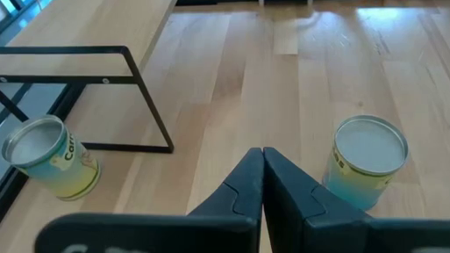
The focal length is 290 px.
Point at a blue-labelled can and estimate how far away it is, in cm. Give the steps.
Position in the image: (43, 150)
Edge pixels: (20, 127), (86, 192)
Span in the image = sqrt((86 - 20)^2 + (192 - 127)^2) = 93 px
Physical span ≈ 11.2 cm
Distance = focal length * physical span / span in the image = 290 * 11.2 / 93 = 34.9 cm
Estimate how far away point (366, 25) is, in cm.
55.3
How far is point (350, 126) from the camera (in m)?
0.294
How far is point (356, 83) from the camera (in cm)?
45.8
